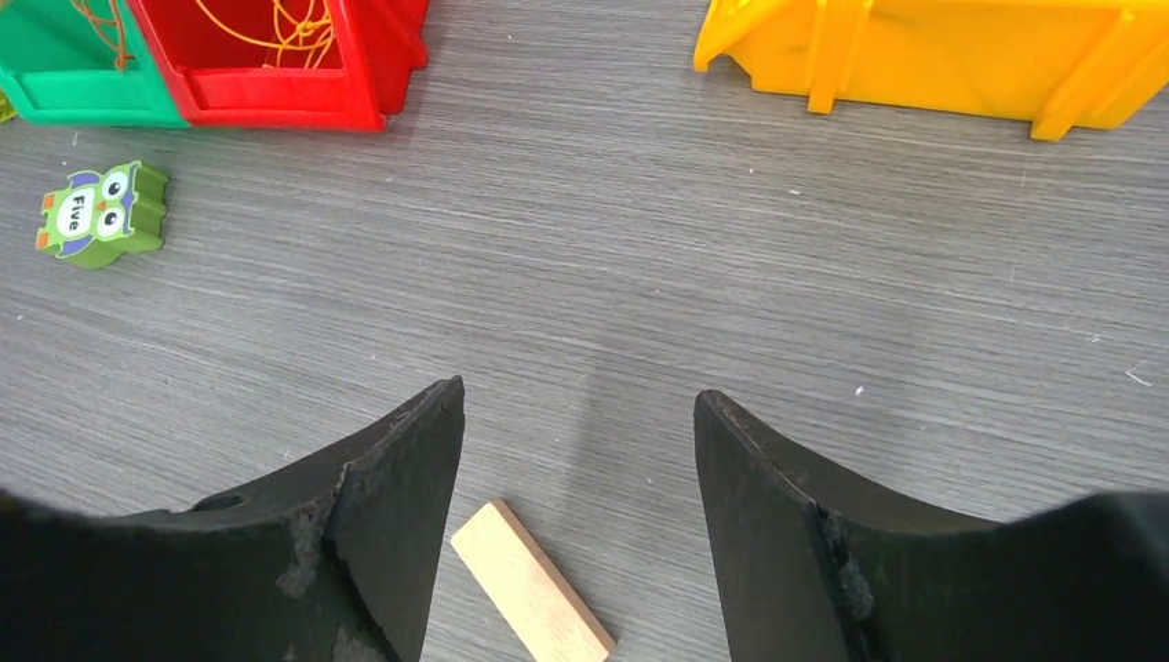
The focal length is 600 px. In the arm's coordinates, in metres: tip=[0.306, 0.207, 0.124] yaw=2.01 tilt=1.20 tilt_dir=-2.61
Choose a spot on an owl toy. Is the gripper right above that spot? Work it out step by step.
Owl toy: pixel (104, 214)
Spot straight below the gripper: (644, 449)
Error right in the picture: about -0.297 m
Error up in the picture: about 0.134 m
Picture right, in the arm's axes = (cos(yaw), sin(yaw)) = (cos(2.01), sin(2.01)) = (-0.425, 0.905)
Picture up, in the arm's axes = (-sin(yaw), cos(yaw)) = (-0.905, -0.425)
Move = error right * picture right + error up * picture up = -0.297 * (-0.425, 0.905) + 0.134 * (-0.905, -0.425) = (0.005, -0.326) m
New position = tip + move = (0.306, 0.207) + (0.005, -0.326) = (0.311, -0.119) m
Distance to move = sqrt(0.005^2 + (-0.326)^2) = 0.326 m
Lined up (within 0.02 m)? 0.326 >= 0.02, so no
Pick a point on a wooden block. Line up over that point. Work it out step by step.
Wooden block: pixel (546, 613)
Spot straight below the gripper: (644, 449)
Error right in the picture: about -0.038 m
Error up in the picture: about -0.063 m
Picture right, in the arm's axes = (cos(yaw), sin(yaw)) = (cos(2.01), sin(2.01)) = (-0.425, 0.905)
Picture up, in the arm's axes = (-sin(yaw), cos(yaw)) = (-0.905, -0.425)
Move = error right * picture right + error up * picture up = -0.038 * (-0.425, 0.905) + (-0.063) * (-0.905, -0.425) = (0.073, -0.008) m
New position = tip + move = (0.306, 0.207) + (0.073, -0.008) = (0.379, 0.199) m
Distance to move = sqrt(0.073^2 + (-0.008)^2) = 0.073 m
Already lined up (within 0.02 m)? 0.073 >= 0.02, so no
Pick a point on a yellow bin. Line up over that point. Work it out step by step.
Yellow bin: pixel (1053, 62)
Spot straight below the gripper: (644, 449)
Error right in the picture: about 0.156 m
Error up in the picture: about 0.125 m
Picture right, in the arm's axes = (cos(yaw), sin(yaw)) = (cos(2.01), sin(2.01)) = (-0.425, 0.905)
Picture up, in the arm's axes = (-sin(yaw), cos(yaw)) = (-0.905, -0.425)
Move = error right * picture right + error up * picture up = 0.156 * (-0.425, 0.905) + 0.125 * (-0.905, -0.425) = (-0.179, 0.088) m
New position = tip + move = (0.306, 0.207) + (-0.179, 0.088) = (0.127, 0.295) m
Distance to move = sqrt((-0.179)^2 + 0.088^2) = 0.199 m
Already lined up (within 0.02 m)? 0.199 >= 0.02, so no
